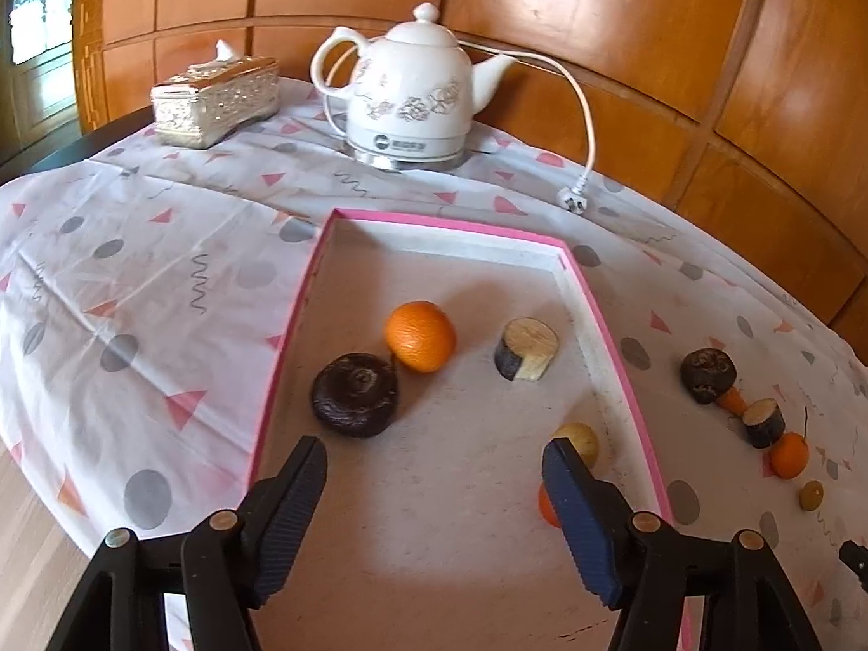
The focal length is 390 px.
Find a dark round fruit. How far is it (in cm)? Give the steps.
Location: (353, 393)
Edges: (311, 389), (398, 400)
Apparent size = sqrt((398 - 311)^2 + (400 - 389)^2) = 88 px
Actual size ≈ 4.1 cm
Distance from the camera = focal length * actual size / apparent size = 390 * 4.1 / 88 = 18.2 cm
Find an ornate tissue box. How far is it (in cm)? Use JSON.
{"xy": [213, 98], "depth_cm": 36.8}
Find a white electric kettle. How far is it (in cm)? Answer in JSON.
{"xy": [416, 87], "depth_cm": 33.8}
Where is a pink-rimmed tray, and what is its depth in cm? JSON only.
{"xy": [283, 367], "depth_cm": 18.0}
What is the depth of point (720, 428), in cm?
23.6
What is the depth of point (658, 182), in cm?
43.3
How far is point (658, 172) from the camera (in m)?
0.423
